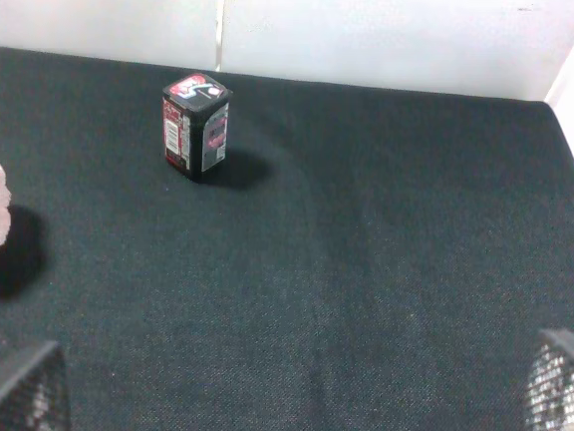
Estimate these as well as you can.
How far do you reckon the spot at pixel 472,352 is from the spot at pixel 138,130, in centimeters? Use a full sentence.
The 3D distance between the spot at pixel 472,352 and the spot at pixel 138,130 comes to 35.1 cm.
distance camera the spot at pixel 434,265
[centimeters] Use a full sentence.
The spot at pixel 434,265 has a depth from the camera of 50.5 cm.
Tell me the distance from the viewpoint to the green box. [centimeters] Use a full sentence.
The camera can't see the green box from here.
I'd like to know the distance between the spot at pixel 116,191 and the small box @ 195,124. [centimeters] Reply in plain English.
Straight-line distance, the spot at pixel 116,191 to the small box @ 195,124: 9.2 cm.
